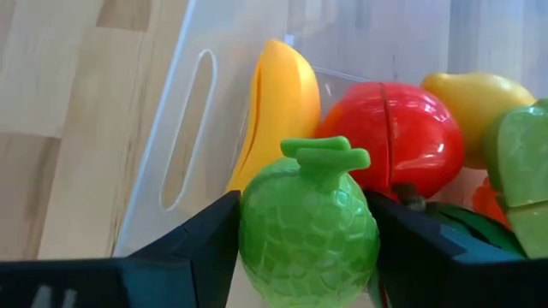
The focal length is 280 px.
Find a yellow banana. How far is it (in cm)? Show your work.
Position in the image: (278, 102)
Opposite edges: (249, 115), (316, 130)
Size in pixels = √((316 − 249)² + (130 − 115)²) = 69 px
Physical size ≈ 3.2 cm
Distance = focal length × physical size / size in pixels = 280 × 3.2 / 69 = 13.0 cm
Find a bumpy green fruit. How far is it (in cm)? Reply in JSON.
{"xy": [309, 231], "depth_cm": 7.5}
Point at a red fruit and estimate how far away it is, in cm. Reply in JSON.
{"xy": [394, 128], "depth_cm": 10.3}
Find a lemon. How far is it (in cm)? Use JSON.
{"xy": [479, 94], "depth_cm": 11.7}
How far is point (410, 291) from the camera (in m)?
0.074
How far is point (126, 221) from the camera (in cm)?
15.4
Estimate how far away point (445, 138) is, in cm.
10.5
